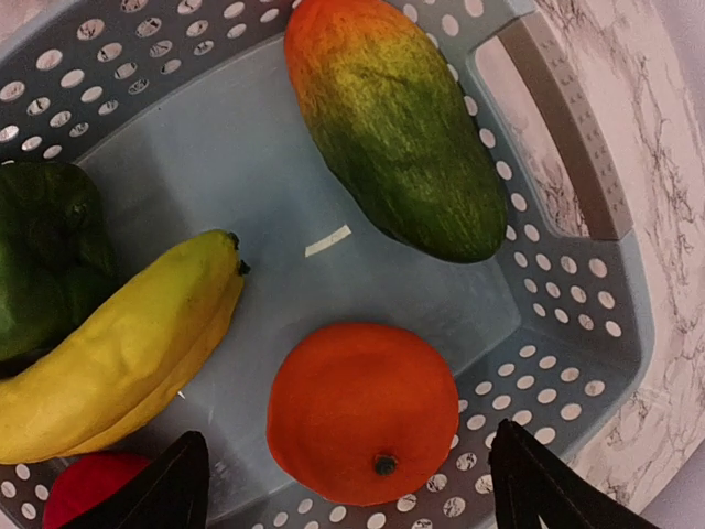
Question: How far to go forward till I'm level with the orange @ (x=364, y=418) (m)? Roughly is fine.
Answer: 0.02 metres forward.

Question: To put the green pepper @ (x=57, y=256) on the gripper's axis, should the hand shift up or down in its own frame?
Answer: The gripper should go up.

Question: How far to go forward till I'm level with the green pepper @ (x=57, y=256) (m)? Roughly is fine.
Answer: 0.03 metres forward.

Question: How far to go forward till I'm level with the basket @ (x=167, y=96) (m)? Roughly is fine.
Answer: 0.10 metres forward.

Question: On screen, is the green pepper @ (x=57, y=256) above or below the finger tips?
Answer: The green pepper @ (x=57, y=256) appears above the finger tips in the picture.

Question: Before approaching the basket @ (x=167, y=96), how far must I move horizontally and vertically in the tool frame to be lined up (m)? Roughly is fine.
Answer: Move 0.08 metres to the left and 0.09 metres up.

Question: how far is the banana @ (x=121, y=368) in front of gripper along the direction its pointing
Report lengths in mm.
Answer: Approximately 12 millimetres.

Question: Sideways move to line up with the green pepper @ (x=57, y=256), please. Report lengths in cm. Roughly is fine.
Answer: I'd say 9 centimetres to the left.

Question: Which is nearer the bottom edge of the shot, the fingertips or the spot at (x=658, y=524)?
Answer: The spot at (x=658, y=524) is nearer the bottom of the shot than the fingertips.

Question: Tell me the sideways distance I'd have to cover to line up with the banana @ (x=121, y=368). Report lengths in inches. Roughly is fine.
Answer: 3 inches to the left or so.

